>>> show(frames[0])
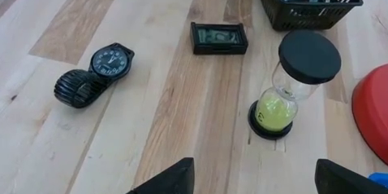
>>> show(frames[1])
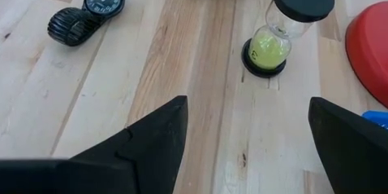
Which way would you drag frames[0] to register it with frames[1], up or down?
Up
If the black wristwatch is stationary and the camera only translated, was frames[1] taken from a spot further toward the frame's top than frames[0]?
No
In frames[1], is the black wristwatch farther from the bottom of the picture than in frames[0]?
Yes
